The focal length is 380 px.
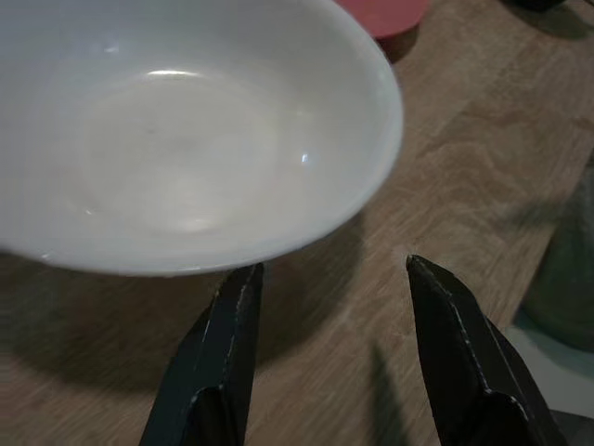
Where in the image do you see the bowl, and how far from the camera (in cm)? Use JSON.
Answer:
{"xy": [186, 121], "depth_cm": 15.2}

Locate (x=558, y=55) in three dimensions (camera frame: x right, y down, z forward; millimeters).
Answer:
(203, -131, 291)

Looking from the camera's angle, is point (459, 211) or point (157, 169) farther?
point (459, 211)

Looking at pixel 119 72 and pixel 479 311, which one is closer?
pixel 479 311

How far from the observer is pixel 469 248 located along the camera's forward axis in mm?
167

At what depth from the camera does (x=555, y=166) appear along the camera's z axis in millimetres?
215

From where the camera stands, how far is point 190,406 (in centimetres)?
6.1

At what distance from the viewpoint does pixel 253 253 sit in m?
0.085

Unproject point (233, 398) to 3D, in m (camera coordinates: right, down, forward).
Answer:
(-0.012, 0.033, 0.070)

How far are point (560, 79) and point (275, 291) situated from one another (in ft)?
0.895

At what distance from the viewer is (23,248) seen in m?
0.073

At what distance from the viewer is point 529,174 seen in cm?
20.6

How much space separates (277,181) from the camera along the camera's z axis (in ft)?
0.485

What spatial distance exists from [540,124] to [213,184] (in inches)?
8.36

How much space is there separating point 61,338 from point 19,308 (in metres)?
0.016

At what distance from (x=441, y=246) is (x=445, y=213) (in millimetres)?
19

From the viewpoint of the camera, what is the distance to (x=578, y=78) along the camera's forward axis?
0.278 meters

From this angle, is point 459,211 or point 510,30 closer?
point 459,211
